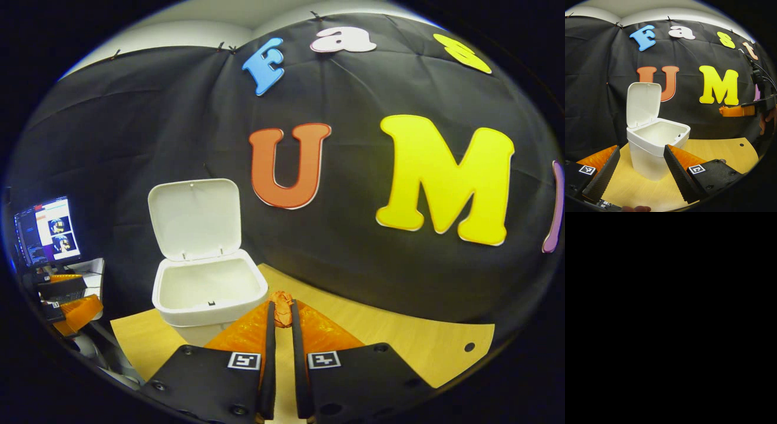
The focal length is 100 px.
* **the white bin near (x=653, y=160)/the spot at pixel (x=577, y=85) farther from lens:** The spot at pixel (x=577, y=85).
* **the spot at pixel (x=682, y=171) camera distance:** 2.9 inches.
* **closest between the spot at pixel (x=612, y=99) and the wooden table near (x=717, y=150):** The wooden table near (x=717, y=150).
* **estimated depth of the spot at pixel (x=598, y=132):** 23.1 inches.
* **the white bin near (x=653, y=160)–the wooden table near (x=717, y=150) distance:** 20.8 inches.
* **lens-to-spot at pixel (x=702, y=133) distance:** 27.3 inches.
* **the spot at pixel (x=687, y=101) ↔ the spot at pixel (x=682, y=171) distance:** 23.0 inches.
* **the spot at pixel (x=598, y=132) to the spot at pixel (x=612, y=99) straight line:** 13.9 inches.
